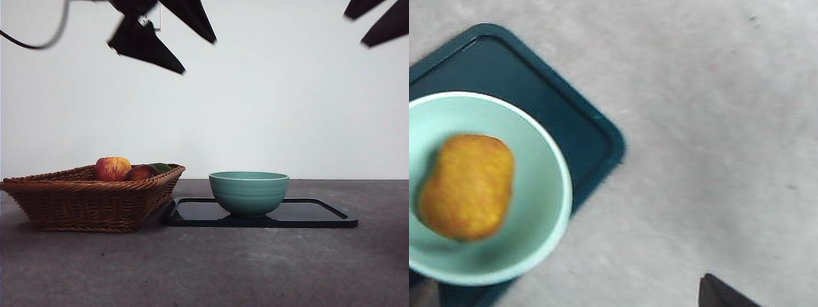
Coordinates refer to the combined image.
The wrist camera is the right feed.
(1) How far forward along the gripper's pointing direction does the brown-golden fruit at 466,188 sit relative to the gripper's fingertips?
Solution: About 176 mm.
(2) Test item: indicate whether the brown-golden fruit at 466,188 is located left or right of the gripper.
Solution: Left.
